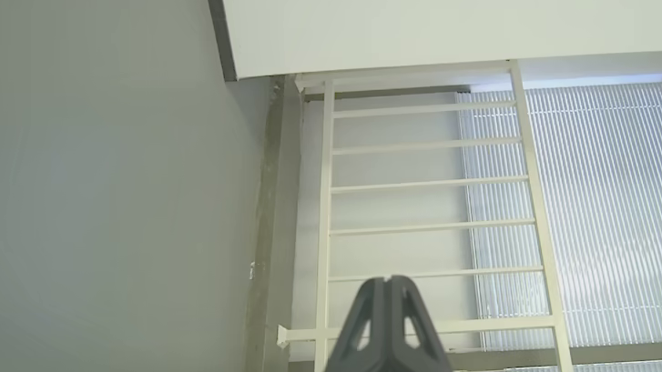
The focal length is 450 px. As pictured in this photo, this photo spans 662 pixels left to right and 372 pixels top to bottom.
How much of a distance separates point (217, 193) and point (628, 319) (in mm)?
1305

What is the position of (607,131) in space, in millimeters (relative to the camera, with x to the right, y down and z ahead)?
(1034, -210, 1567)

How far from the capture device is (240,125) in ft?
5.010

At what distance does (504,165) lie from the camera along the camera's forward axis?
5.047 ft

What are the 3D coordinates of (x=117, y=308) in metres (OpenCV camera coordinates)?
(-0.399, 0.232, 0.888)

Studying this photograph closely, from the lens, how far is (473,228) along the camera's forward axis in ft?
4.761

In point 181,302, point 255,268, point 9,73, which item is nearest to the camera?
point 9,73

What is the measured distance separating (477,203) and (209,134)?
0.875 m

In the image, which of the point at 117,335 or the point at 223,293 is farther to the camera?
the point at 223,293

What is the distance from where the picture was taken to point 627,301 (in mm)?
1286

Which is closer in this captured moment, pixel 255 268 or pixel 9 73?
pixel 9 73

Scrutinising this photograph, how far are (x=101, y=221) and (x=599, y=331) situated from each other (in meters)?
1.359

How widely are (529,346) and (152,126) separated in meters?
1.170

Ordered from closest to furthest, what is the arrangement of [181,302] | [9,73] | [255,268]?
[9,73]
[181,302]
[255,268]

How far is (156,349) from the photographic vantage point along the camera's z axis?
3.227 feet

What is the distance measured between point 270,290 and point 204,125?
1.739ft

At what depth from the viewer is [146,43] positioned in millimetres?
1076

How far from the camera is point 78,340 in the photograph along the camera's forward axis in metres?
0.791

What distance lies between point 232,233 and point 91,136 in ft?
1.860

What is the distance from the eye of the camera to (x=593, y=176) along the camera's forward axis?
150.0 centimetres

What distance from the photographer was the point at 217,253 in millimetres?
1276

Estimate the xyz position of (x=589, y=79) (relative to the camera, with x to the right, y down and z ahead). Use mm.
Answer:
(1029, -432, 1688)
